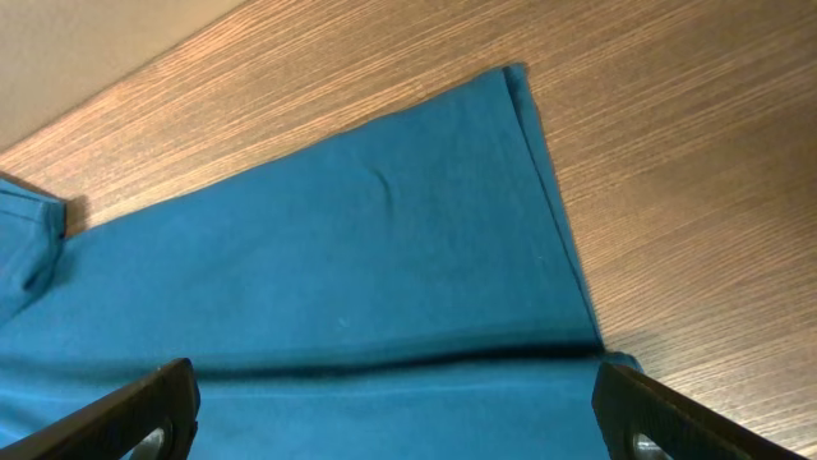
- the blue fabric at (355, 280) distance along gripper axis: 22 cm
- the blue fabric at (355, 280) horizontal side vs hand: left
